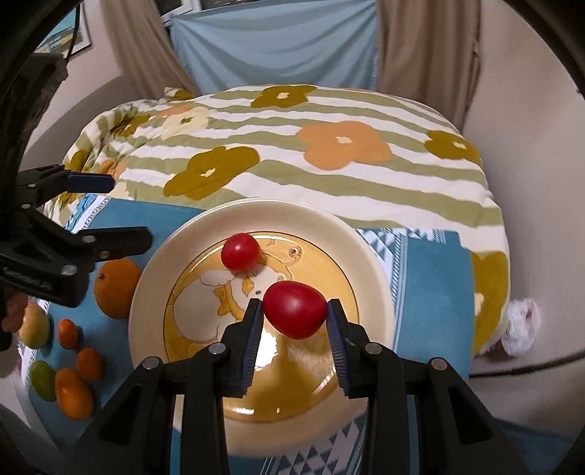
**Question:** So how far is the red cherry tomato at pixel [294, 308] from the flowered striped quilt at pixel [292, 174]? Tell me briefly.
**Answer:** Approximately 19.3 inches.

**Question:** Report the depth difference of the surface at [344, 195] with respect to the red cherry tomato at pixel [294, 308]. Tell me briefly.
**Answer:** It's 15.4 inches farther away.

**Question:** Which is the more distant of the flowered striped quilt at pixel [292, 174] and the surface at [189, 315]? Tell me briefly.
**Answer:** The flowered striped quilt at pixel [292, 174] is farther.

**Question:** The surface at [310, 167] is how far from the camera? Tell me briefly.
**Answer:** Around 21.7 inches.

**Question:** Is the surface at [466, 344] set back farther from the camera than the surface at [414, 258]?
**Answer:** No.

**Question:** How far from the camera would you say the surface at [256, 291] is? Tell me briefly.
**Answer:** I'd estimate 7.0 inches.

**Question:** dist the surface at [189, 315] to the surface at [225, 144]? Tell me briefly.
**Answer:** ~25.0 inches

**Question:** Where along the depth axis is the surface at [225, 144], counting from the camera? Tell me briefly.
**Answer:** It's 25.5 inches away.

